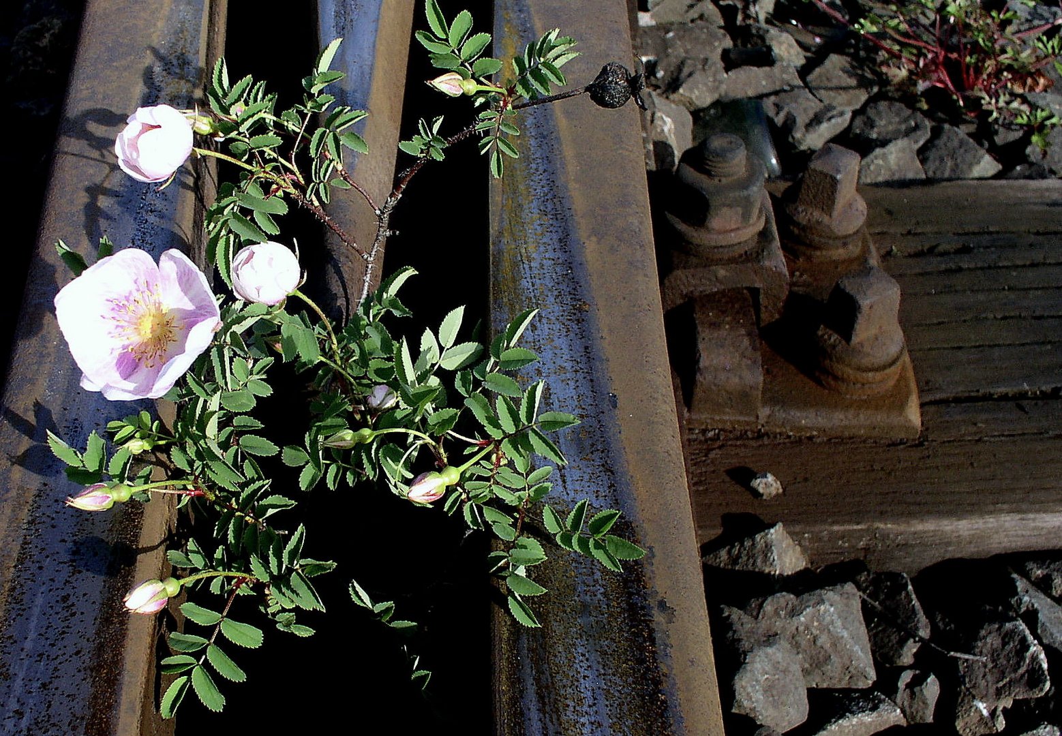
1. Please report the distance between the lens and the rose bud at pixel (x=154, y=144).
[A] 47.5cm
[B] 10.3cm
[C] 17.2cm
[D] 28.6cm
[A]
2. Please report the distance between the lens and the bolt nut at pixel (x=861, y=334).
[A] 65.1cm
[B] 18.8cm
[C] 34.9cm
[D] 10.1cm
[A]
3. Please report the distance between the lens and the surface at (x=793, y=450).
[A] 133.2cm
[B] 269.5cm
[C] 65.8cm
[C]
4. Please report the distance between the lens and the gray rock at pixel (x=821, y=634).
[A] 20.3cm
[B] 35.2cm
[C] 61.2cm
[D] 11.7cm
[C]
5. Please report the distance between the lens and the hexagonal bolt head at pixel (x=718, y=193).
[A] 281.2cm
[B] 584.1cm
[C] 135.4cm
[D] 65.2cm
[D]
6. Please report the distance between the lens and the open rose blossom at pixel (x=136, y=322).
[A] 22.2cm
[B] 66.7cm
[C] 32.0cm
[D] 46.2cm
[D]
